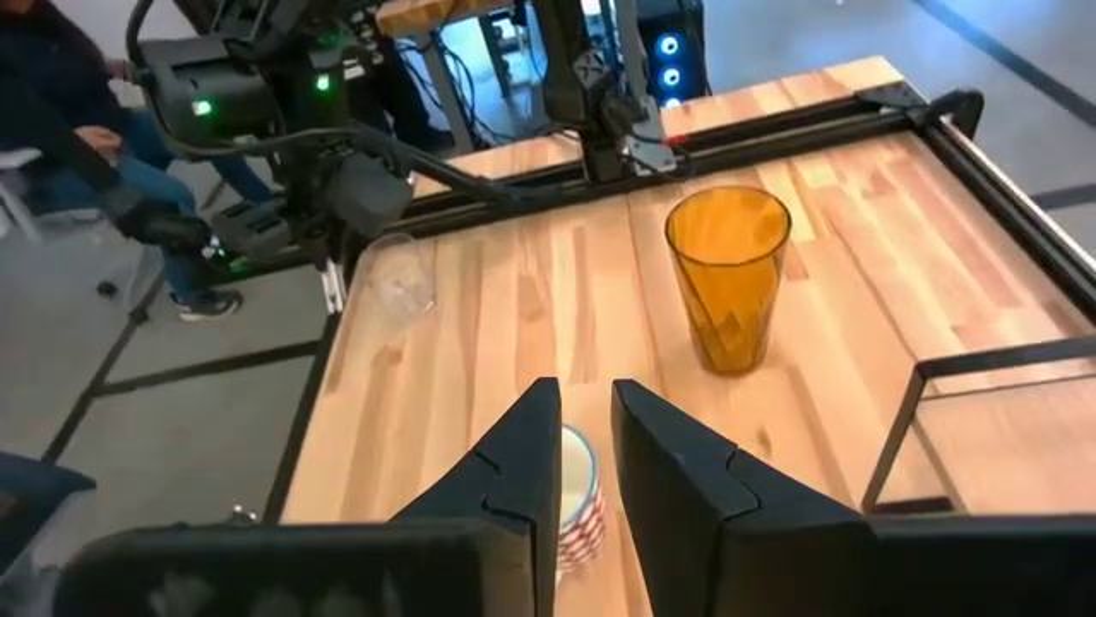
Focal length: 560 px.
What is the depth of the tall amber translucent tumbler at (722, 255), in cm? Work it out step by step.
Real size ≈ 15.2 cm
Endpoints: (701, 358), (736, 187)
Apparent size = √((736 - 701)² + (358 - 187)²) = 175 px
Depth = focal length × real size / apparent size = 560 × 15.2 / 175 = 48.6 cm
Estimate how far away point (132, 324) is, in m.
2.330
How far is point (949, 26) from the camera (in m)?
2.359
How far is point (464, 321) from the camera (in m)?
0.643
